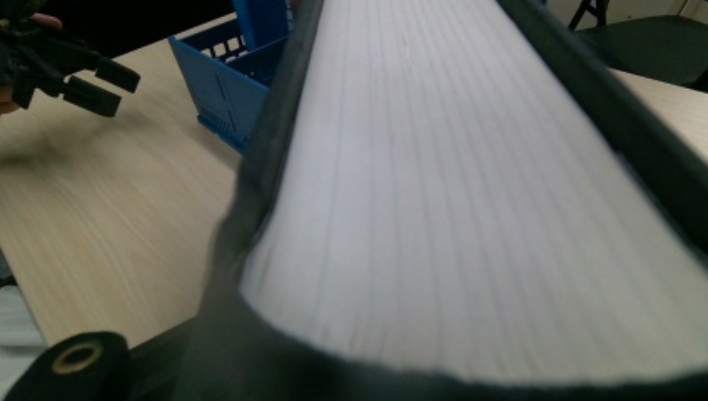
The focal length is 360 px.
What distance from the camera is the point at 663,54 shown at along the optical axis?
1001 mm

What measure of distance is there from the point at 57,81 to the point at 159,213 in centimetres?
13.8

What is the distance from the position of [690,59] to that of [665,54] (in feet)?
0.185

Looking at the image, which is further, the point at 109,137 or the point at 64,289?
the point at 109,137

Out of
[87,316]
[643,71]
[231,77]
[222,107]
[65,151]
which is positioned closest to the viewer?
[87,316]

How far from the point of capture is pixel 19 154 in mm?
393

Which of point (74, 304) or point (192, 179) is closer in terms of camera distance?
point (74, 304)

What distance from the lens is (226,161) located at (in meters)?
0.363

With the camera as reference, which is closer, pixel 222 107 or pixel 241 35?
pixel 222 107

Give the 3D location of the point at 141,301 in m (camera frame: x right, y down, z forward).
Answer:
(-0.153, 0.073, 0.261)

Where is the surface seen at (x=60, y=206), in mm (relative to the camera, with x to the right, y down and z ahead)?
(-270, 6, 333)

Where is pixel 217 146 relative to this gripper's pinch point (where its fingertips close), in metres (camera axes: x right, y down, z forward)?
(-0.151, -0.063, 0.268)

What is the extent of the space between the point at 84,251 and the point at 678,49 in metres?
1.423

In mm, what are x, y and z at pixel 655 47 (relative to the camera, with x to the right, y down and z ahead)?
(860, -434, 1027)

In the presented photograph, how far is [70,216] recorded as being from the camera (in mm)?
324

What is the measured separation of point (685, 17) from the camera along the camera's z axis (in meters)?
1.143

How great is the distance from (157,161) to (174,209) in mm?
79

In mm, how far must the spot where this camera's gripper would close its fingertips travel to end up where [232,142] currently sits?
299

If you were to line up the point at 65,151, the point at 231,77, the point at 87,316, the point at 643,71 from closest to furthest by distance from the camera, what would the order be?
the point at 87,316
the point at 231,77
the point at 65,151
the point at 643,71

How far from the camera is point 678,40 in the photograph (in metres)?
1.045

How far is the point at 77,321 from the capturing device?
25.2 cm

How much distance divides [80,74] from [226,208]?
1.059 ft

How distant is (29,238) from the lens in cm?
30.9

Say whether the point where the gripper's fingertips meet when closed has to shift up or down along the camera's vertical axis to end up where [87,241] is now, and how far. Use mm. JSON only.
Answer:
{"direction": "down", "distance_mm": 28}

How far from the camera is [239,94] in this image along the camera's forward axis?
0.990 feet

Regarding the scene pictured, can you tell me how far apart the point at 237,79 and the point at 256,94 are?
2.4 cm

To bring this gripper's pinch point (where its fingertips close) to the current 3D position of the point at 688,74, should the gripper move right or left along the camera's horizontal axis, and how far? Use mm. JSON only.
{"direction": "right", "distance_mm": 851}
